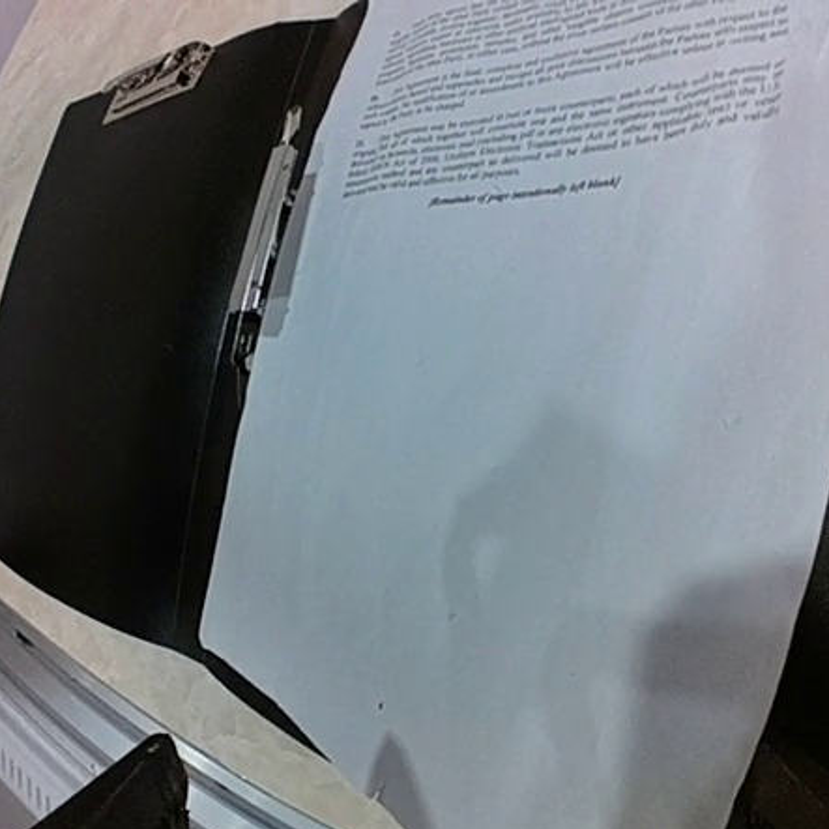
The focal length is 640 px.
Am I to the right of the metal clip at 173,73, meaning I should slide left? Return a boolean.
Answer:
true
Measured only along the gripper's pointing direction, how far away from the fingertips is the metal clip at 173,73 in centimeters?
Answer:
30.1 cm
